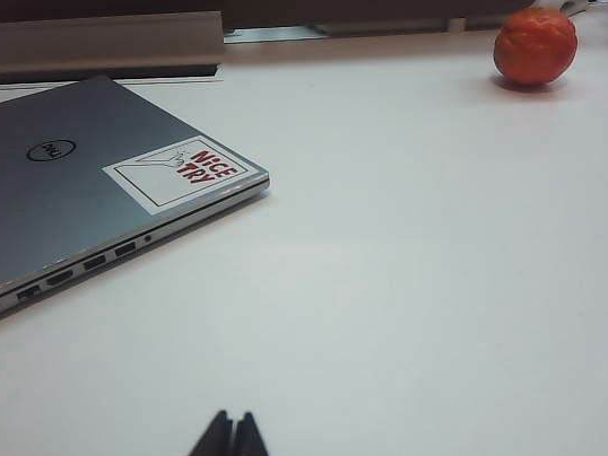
Side offset from my fingertips to the thin silver-grey laptop located at <48, 184> (centimetres)?
17.9cm to the left

Along the direction of approach, how far does the thin silver-grey laptop located at <48, 184> lie ahead of the tips (centimetres)?
29.1cm

